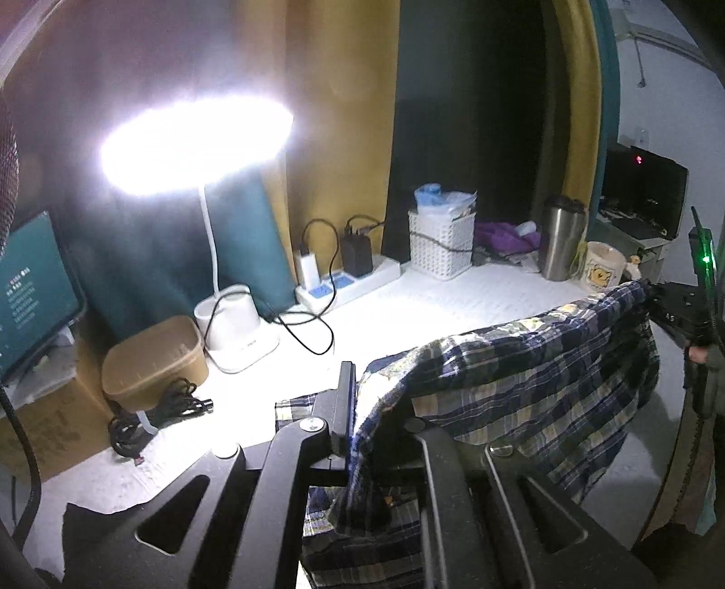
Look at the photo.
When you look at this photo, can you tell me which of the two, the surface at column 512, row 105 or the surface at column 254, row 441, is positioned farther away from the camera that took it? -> surface at column 512, row 105
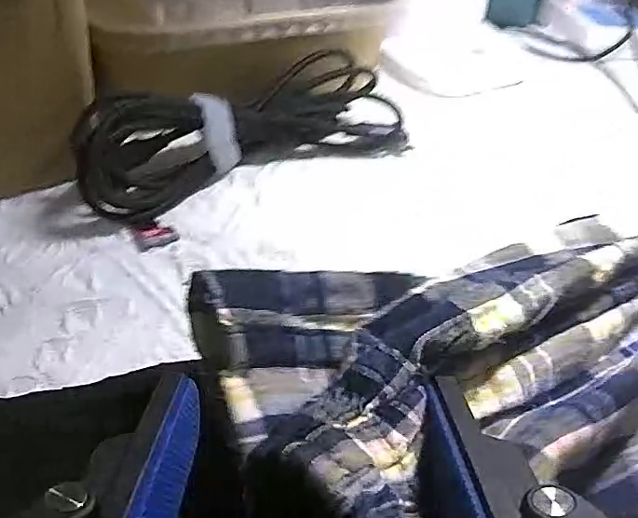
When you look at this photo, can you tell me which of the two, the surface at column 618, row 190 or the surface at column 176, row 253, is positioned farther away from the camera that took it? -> surface at column 618, row 190
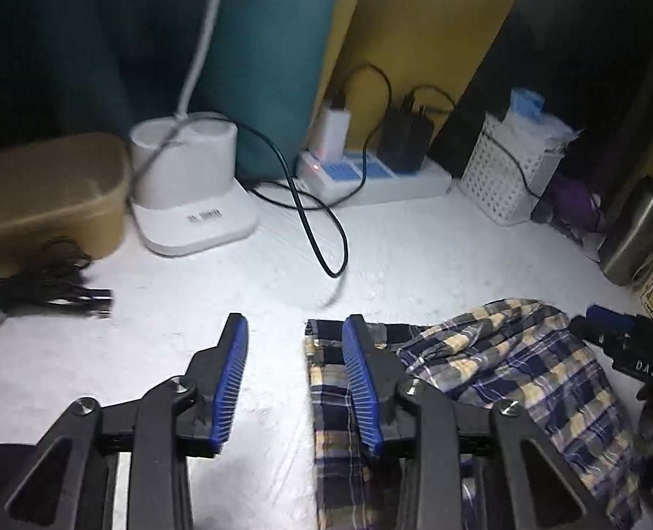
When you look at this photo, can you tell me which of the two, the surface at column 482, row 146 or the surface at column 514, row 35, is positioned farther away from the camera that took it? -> surface at column 482, row 146
